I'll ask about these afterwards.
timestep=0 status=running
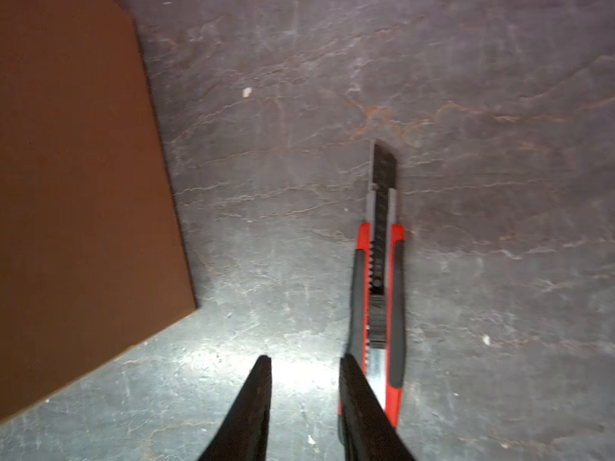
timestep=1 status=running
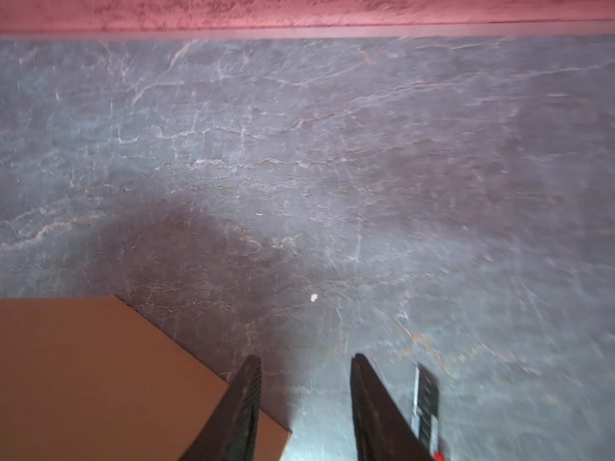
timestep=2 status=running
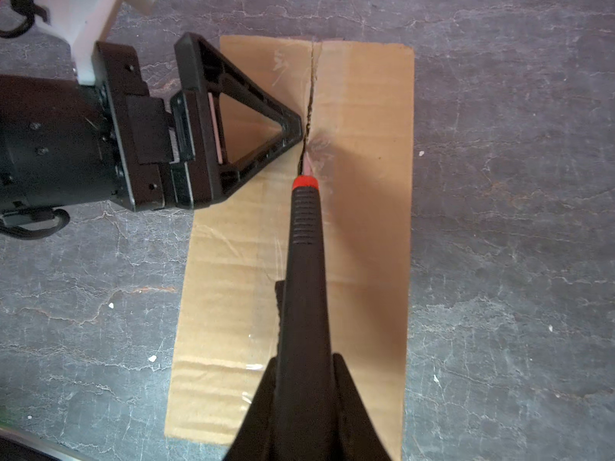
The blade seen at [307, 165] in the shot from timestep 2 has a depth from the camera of 15.4 cm.
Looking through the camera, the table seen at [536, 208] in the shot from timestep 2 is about 31.5 cm away.
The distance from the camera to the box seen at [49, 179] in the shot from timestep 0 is 11.6 cm.
